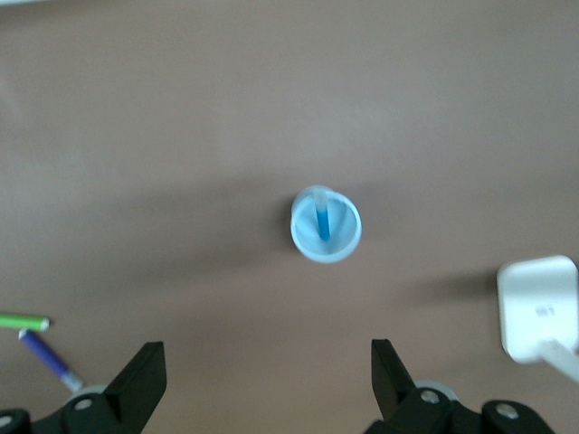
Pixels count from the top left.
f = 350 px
Lining up the fingers on the slim bright-blue felt-tip marker near x=321, y=221 means moving them 5.5 centimetres to the right and 1.8 centimetres up.
The gripper's remaining advance to be level with the slim bright-blue felt-tip marker near x=321, y=221 is 32.0 centimetres.
